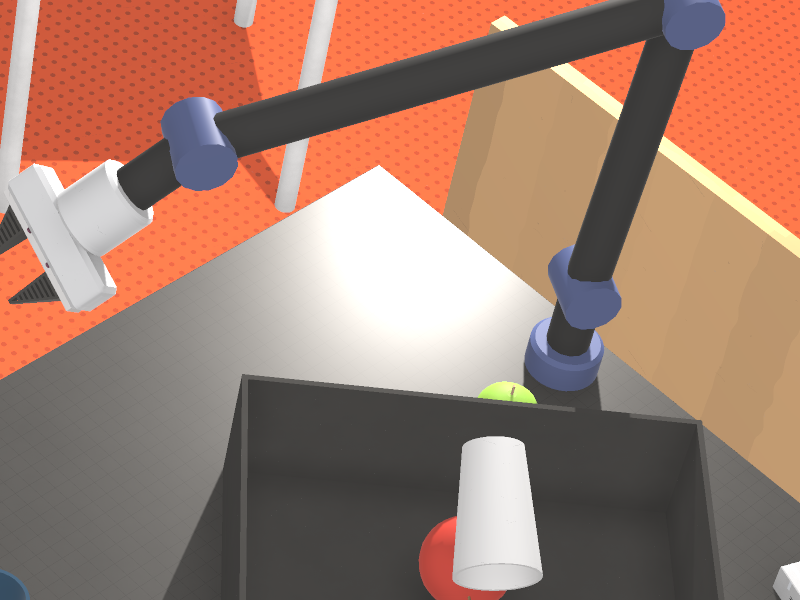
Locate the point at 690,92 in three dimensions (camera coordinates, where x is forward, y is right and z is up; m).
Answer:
(4.670, 0.422, 0.301)

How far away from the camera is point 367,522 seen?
2782 millimetres

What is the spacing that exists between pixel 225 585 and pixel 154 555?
0.268 feet

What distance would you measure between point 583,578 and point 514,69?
1.501 feet

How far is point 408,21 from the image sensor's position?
467.3 centimetres

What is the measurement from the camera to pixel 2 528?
271.1 centimetres

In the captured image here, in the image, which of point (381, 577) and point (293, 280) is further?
point (293, 280)

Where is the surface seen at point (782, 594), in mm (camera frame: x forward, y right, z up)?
(2802, 333, -257)

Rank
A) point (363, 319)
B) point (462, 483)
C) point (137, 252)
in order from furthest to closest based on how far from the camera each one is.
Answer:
point (137, 252), point (363, 319), point (462, 483)

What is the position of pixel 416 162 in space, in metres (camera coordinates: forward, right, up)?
(4.460, 0.023, 0.191)

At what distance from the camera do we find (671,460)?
280.2cm

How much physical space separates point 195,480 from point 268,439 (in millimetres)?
75

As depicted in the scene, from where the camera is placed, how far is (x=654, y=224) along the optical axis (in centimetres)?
309.0

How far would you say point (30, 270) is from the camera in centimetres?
418.3

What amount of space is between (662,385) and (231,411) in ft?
1.731

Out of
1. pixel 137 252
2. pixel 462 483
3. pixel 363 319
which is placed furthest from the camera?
pixel 137 252

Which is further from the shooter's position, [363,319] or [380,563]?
[363,319]

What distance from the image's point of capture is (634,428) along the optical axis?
109.13 inches

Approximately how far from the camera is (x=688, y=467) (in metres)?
2.783

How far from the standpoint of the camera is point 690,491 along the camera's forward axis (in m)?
2.767

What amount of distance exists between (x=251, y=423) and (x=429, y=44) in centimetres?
195.6

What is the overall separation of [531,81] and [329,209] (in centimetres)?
24.3

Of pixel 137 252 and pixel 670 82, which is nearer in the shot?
pixel 670 82
